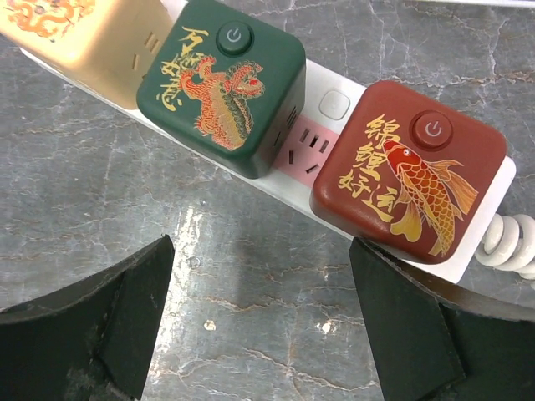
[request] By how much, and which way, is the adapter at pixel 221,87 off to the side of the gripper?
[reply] Left 0.6 inches
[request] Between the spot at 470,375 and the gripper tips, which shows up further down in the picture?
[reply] The spot at 470,375
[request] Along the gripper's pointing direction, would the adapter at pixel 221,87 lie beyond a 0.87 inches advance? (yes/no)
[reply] Yes
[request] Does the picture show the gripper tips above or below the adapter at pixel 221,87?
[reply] Below
